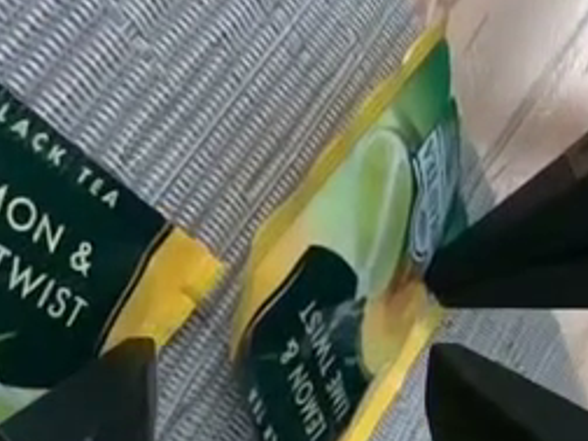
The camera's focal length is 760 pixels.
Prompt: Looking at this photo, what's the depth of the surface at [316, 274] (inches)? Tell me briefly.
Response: The estimated depth of the surface at [316, 274] from the camera is 5.3 in.

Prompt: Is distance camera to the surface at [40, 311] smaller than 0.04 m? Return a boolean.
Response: False

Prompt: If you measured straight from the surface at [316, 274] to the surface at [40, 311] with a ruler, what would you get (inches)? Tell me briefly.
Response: Between the surface at [316, 274] and the surface at [40, 311], the distance is 2.1 in.

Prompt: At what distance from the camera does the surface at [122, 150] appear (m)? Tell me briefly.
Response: The estimated depth of the surface at [122, 150] from the camera is 0.106 m.

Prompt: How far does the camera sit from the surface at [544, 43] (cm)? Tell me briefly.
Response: The camera is separated from the surface at [544, 43] by 19.1 cm.

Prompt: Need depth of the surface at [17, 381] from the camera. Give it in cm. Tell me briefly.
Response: Relative to the camera, the surface at [17, 381] sits at a depth of 9.6 cm.

